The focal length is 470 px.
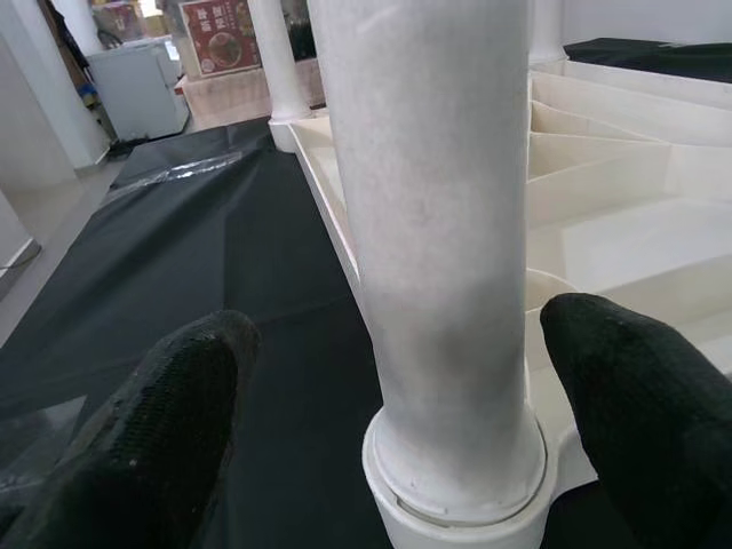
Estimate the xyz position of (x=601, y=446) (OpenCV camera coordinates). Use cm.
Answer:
(3.7, 2.8, 7.6)

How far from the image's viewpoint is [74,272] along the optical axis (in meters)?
0.35

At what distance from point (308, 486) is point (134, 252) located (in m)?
0.27

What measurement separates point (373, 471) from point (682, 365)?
85mm

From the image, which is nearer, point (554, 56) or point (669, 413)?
point (669, 413)

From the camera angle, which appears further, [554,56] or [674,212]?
[554,56]

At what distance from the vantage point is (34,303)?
0.32 m

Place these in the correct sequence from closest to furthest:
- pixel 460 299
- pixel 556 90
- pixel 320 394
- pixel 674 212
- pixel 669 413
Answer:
pixel 669 413 < pixel 460 299 < pixel 320 394 < pixel 674 212 < pixel 556 90

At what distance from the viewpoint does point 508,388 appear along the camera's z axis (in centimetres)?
10.5

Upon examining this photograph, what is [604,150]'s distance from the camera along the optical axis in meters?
0.33

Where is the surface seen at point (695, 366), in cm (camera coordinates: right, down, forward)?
(4.5, 1.3, 6.5)

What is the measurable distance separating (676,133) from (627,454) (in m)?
0.37

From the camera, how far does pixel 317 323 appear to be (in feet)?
0.81

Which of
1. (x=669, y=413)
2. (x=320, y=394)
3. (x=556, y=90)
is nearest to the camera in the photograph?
(x=669, y=413)

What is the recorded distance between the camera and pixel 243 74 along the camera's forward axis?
1304 millimetres

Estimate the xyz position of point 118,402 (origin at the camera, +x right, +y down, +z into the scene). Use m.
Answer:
(-0.036, 0.018, 0.067)

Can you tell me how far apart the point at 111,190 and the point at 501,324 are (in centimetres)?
51.6

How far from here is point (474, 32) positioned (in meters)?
0.07

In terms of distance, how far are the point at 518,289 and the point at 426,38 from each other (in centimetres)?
5.2

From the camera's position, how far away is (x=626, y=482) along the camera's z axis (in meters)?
0.07

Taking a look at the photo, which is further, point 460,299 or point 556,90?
point 556,90

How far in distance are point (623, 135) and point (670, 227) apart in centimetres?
12.3

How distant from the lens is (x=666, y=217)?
26.8 cm
